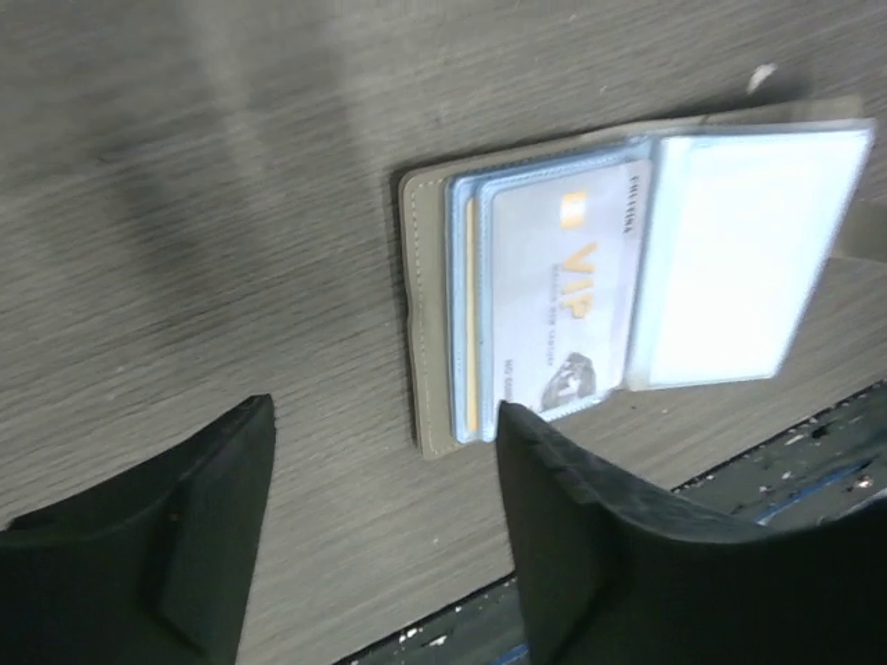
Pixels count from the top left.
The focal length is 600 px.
Operator: From the jaws, how far left or right is the whitish credit card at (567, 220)?
Robot: About 0.055 m right.
Operator: Along the approach axis only, how far from the fingertips to the whitish credit card?
Robot: 0.058 m forward.
